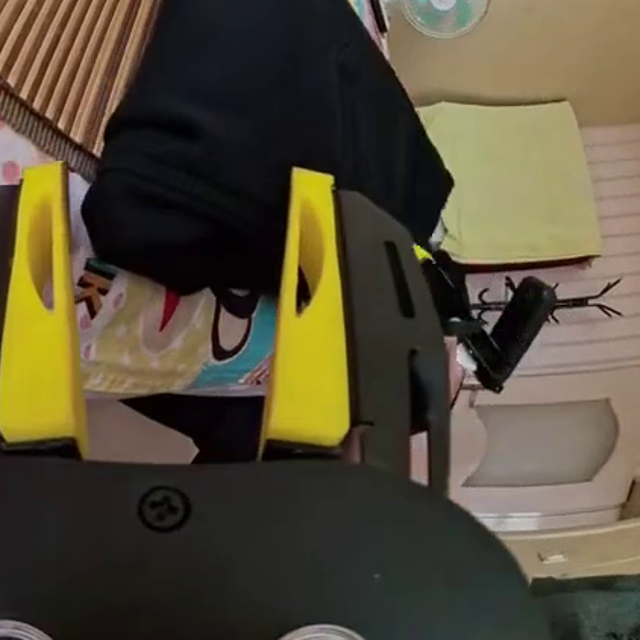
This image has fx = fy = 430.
Going by depth from the camera, is the spot at x=14, y=88 the nearer one relative to the spot at x=484, y=214?
a: Yes
b: No
=> a
What depth would a depth sensor at the camera report for the spot at x=472, y=419?
a: 326 cm
b: 182 cm
=> a
the camera and the spot at x=408, y=56 more than 500 cm apart?
a: Yes
b: No
=> b
